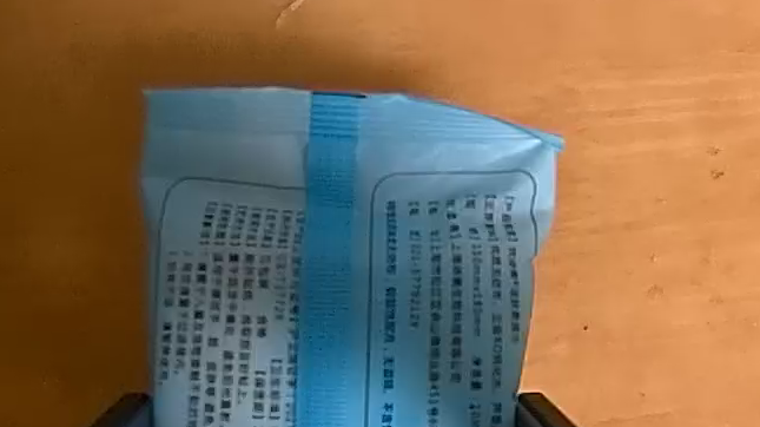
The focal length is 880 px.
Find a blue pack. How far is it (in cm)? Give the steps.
Pixel: (342, 250)
Edge pixels: (152, 377), (519, 377)
Apparent size = 519 - 152 = 367 px
Actual size ≈ 5.7 cm
Depth = focal length × actual size / apparent size = 880 × 5.7 / 367 = 13.7 cm
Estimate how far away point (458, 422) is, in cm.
12.9
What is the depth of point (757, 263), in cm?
19.4
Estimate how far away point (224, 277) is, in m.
0.137
